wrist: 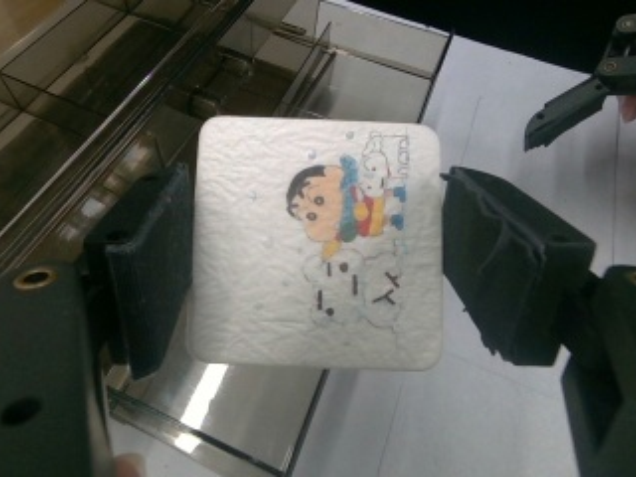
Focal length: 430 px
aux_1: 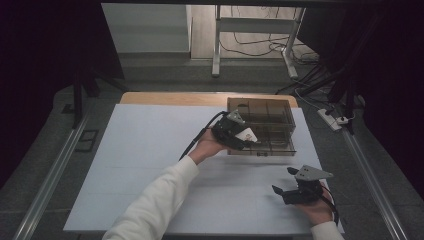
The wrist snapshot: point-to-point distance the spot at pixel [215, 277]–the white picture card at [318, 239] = 0.024 m
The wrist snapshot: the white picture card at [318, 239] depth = 0.094 m
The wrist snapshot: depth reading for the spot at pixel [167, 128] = 0.149 m
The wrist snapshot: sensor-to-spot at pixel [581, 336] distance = 0.073 m
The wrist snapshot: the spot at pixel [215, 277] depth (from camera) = 0.092 m
